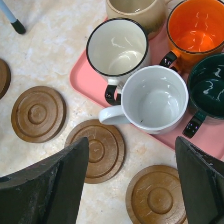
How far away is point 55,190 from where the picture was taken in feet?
0.29

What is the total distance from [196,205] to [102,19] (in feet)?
1.30

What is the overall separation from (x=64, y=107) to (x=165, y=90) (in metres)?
0.19

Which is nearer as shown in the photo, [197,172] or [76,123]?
[197,172]

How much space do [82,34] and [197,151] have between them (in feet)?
1.22

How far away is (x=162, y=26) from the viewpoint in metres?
0.33

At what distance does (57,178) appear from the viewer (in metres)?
0.09

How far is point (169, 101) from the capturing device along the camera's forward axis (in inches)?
13.01

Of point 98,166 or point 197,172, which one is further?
point 98,166

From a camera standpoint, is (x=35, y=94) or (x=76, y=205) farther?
(x=35, y=94)

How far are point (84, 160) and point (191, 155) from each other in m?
0.07

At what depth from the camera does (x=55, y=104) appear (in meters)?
0.39

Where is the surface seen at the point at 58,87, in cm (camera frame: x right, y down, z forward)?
(-10.3, -4.8, 40.9)

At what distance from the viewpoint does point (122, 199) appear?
33.3cm

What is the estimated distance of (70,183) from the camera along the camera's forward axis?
10.9 cm

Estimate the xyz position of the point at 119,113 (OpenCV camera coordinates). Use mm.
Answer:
(11, 2, 278)

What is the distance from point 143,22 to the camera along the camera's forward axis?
0.991 ft

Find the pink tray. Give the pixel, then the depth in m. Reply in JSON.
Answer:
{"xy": [214, 139], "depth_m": 0.306}
